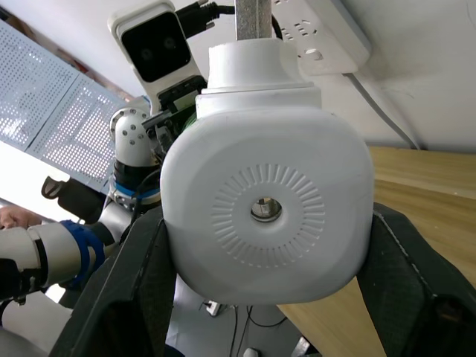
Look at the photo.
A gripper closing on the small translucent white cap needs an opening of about 1.3 centimetres.
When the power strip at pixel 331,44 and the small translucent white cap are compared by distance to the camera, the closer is the small translucent white cap.
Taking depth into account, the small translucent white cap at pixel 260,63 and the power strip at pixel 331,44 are 25.8 centimetres apart.
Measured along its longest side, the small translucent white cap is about 2.5 centimetres.
